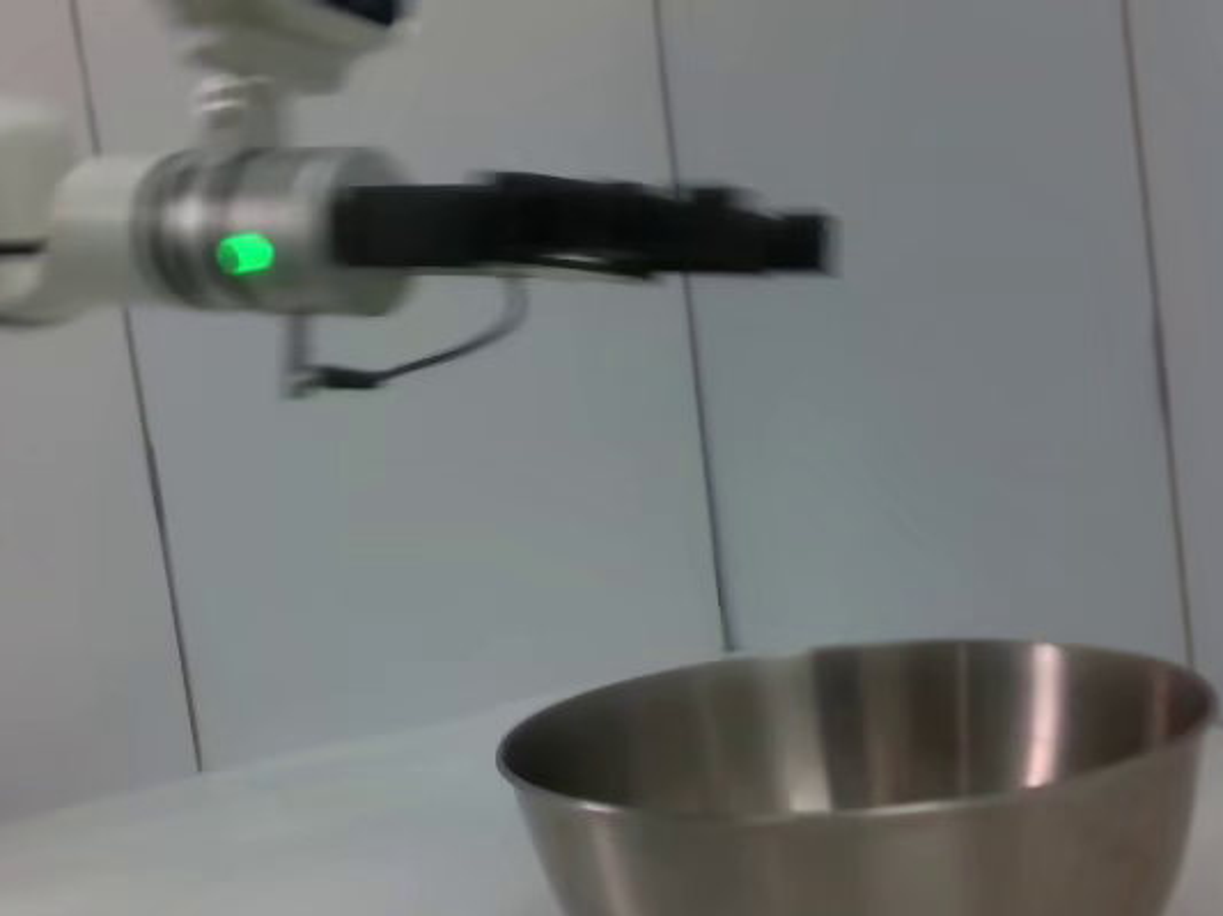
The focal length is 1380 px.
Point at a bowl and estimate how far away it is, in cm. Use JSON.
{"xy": [863, 852], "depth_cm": 35.2}
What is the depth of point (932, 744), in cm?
49.6
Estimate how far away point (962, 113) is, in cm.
74.7
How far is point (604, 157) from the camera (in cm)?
94.8
